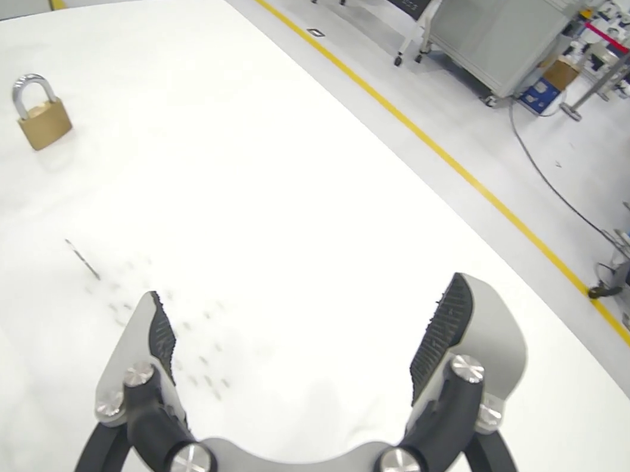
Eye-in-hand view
| the brass padlock @ x=43, y=116 end-to-end length | 0.06 m. |
| depth of the key @ x=83, y=258 | 0.22 m. |
| Euclidean distance the key @ x=83, y=258 to the brass padlock @ x=43, y=116 | 0.15 m. |
| the brass padlock @ x=43, y=116 distance to camera | 0.25 m. |
